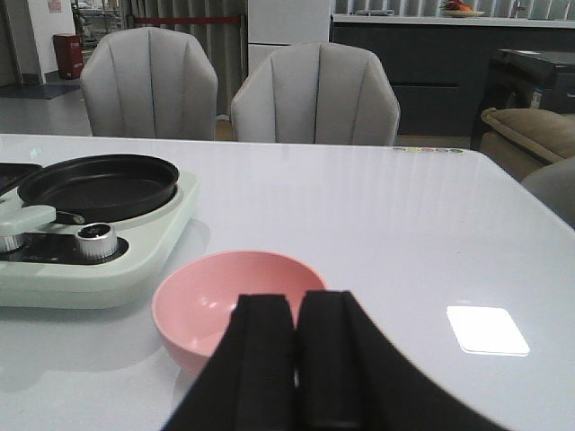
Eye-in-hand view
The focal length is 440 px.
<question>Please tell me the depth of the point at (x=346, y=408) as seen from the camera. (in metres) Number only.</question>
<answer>0.08</answer>
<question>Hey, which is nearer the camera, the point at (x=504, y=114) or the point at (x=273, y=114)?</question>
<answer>point at (x=273, y=114)</answer>
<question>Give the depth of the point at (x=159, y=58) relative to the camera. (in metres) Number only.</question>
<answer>1.72</answer>
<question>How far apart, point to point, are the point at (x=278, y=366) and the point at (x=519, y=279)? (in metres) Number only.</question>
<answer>0.46</answer>
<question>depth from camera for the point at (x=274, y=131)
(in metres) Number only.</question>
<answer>1.33</answer>
